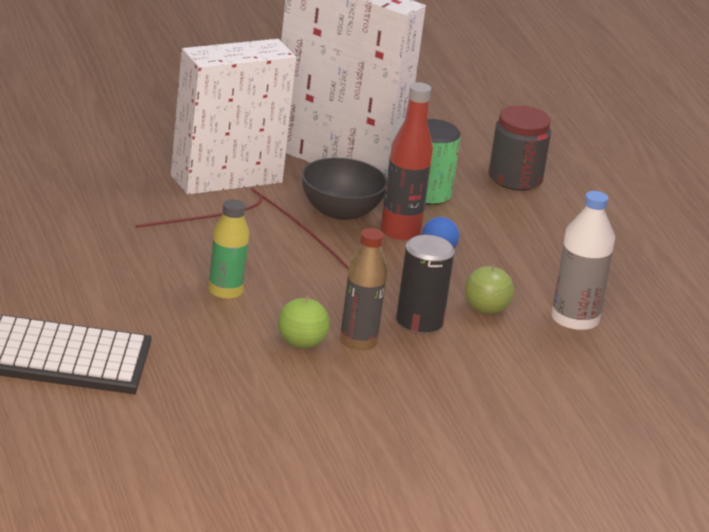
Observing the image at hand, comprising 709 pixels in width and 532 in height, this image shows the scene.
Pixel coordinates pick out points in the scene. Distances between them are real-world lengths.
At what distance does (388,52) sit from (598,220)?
45.4cm

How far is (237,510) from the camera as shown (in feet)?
10.170

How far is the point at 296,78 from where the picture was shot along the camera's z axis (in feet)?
12.688

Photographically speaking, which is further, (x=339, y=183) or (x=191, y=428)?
(x=339, y=183)

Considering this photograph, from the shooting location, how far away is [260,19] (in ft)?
14.283

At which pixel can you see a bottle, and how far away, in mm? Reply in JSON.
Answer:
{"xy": [229, 251], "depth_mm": 3497}

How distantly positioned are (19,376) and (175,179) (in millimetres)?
607

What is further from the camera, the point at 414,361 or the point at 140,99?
the point at 140,99

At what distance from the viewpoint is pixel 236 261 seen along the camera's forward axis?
3.507m

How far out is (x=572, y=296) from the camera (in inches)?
139.59

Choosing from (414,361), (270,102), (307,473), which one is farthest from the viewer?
(270,102)

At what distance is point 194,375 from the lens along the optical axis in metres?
3.352

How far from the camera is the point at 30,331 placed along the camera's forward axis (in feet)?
11.054

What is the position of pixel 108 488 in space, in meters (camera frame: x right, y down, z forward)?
(-0.296, 0.268, 3.108)

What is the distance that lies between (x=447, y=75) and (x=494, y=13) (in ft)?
0.947

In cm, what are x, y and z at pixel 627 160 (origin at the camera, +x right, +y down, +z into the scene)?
(42.7, -16.6, 404.4)

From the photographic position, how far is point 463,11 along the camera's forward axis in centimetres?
447.6

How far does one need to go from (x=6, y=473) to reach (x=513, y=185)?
1.092 meters
